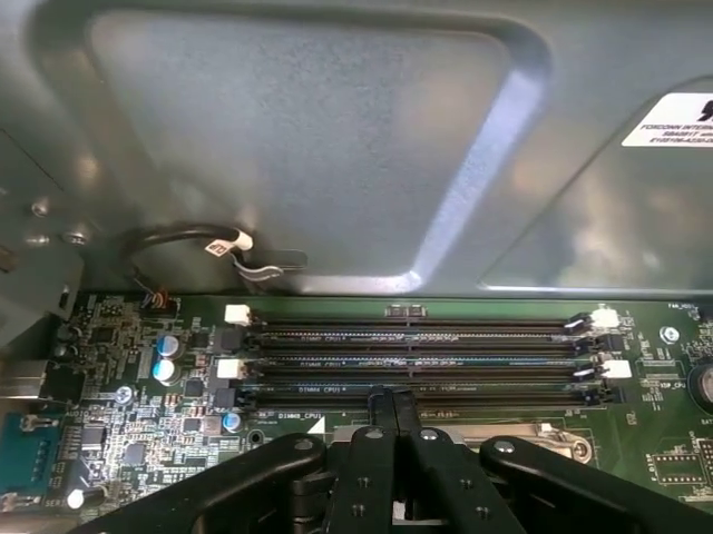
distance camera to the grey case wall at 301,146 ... 10 cm.
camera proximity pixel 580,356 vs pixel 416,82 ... Pixel 416,82.
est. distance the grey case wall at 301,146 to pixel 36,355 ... 13 cm.
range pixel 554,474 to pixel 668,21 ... 9 cm.
